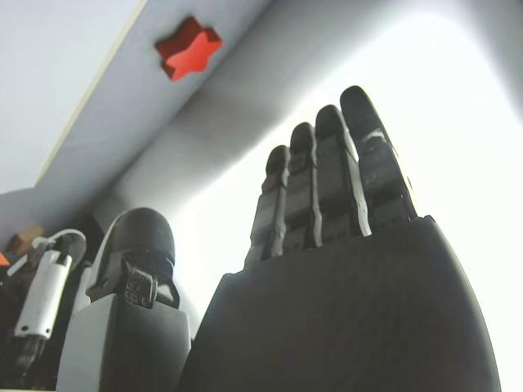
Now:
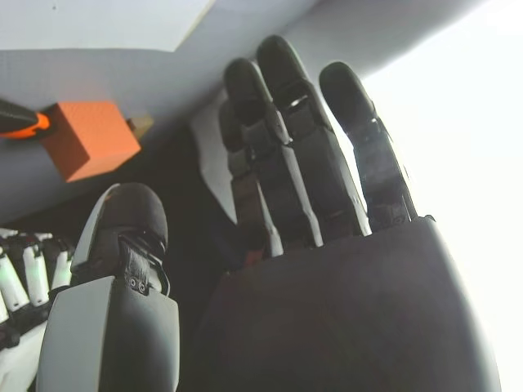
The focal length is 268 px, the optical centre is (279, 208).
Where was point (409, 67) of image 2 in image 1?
[261, 157]
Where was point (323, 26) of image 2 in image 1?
[186, 131]
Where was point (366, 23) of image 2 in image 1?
[219, 127]
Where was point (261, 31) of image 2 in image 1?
[128, 144]
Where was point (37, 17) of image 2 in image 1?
out of view
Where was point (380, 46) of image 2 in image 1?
[234, 144]
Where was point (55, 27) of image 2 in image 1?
out of view
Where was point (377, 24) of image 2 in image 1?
[227, 127]
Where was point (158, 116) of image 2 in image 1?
[49, 223]
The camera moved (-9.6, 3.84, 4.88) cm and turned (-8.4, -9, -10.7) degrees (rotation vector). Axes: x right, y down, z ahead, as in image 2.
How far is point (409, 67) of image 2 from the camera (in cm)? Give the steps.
Same point in image 1: (261, 157)
Lens distortion: small
With the camera's turn undone = (261, 157) rotated by (8.4, 9, 10.7) degrees = (317, 116)
Disparity in x = 317 − 409 = -92 px
Pixels from centre = 317 − 279 = 38 px
Depth = (focal length × move right − pixels from centre × move ahead) / disparity = (268 × (-9.6) − 38 × 4.88) / (-92) = (-2572.8 − 185.44) / (-92) = -2758.24 / (-92) = 30.0 cm
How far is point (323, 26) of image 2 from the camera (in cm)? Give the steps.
Same point in image 1: (186, 131)
Lens distortion: small
With the camera's turn undone = (186, 131) rotated by (8.4, 9, 10.7) degrees = (247, 78)
Disparity in x = 247 − 323 = -76 px
Pixels from centre = 247 − 279 = -32 px
Depth = (focal length × move right − pixels from centre × move ahead) / disparity = (268 × (-9.6) − (-32) × 4.88) / (-76) = (-2572.8 − (-156.16)) / (-76) = -2416.64 / (-76) = 31.8 cm
